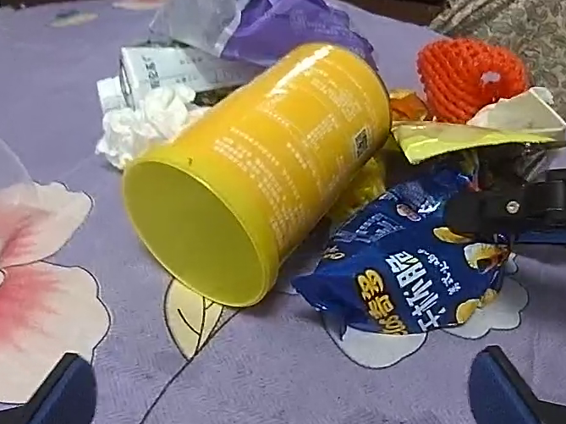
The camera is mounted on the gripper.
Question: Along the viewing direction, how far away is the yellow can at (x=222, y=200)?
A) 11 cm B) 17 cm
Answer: B

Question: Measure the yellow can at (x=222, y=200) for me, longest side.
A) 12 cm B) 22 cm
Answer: A

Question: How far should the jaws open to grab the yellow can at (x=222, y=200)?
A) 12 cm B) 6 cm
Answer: B

